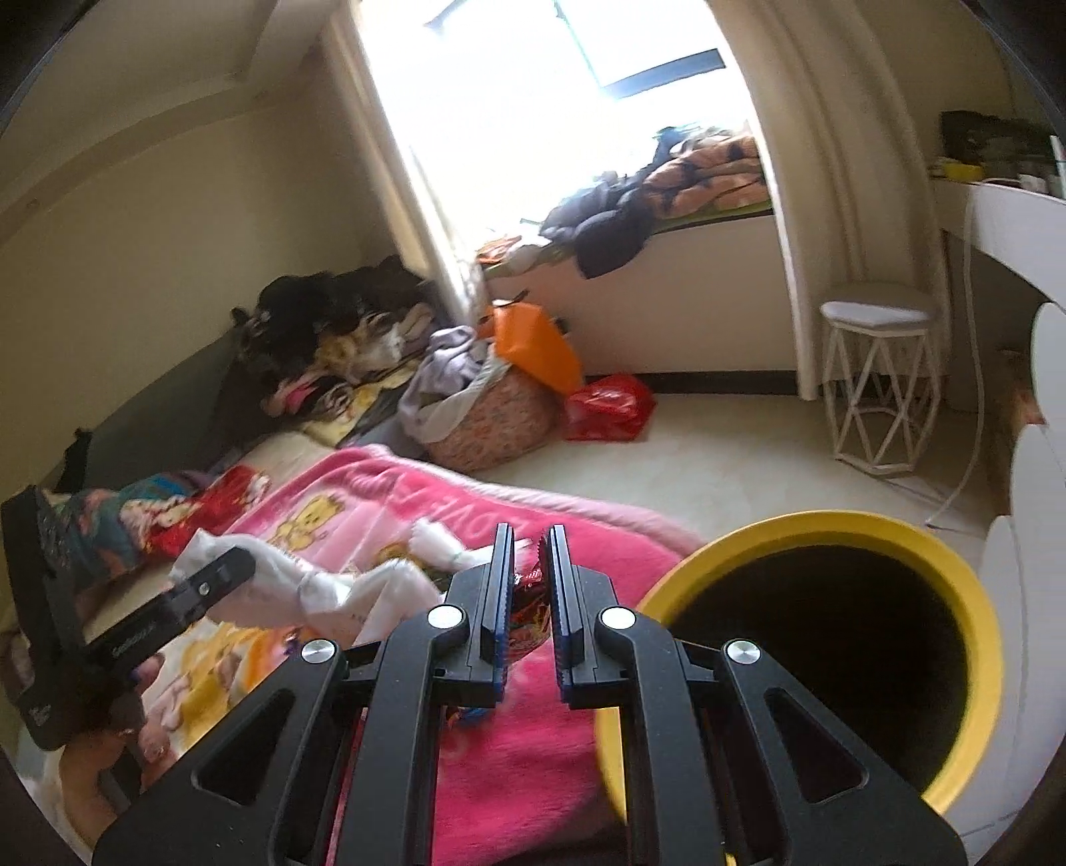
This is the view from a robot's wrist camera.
Q: Is the width of the red bag at pixel (608, 410) over 0.2 metres?
A: yes
Q: depth check: moving the yellow bin at pixel (779, 590) to the red bag at pixel (608, 410), does it go closer to the camera or farther from it?
A: farther
Q: Say whether the red bag at pixel (608, 410) appears up or down from the yellow bin at pixel (779, 590) in the image.
A: up
Q: Keeping the camera still, which direction would the yellow bin at pixel (779, 590) have to move to be centred left-to-right in the image? Answer left or right.
A: left
